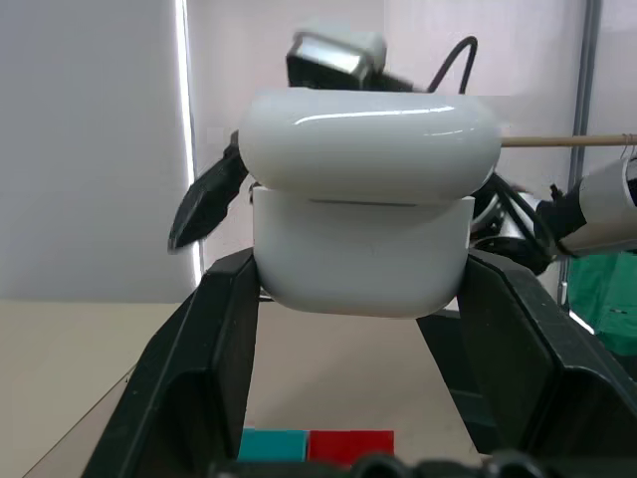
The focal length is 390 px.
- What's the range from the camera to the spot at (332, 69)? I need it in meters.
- 0.179 m
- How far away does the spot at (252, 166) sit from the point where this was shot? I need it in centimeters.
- 7.9 cm
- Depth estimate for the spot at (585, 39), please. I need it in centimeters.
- 79.3 cm
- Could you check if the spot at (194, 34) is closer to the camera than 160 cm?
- yes
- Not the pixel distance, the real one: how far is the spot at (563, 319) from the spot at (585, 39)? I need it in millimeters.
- 985 mm
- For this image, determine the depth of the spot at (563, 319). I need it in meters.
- 0.064 m
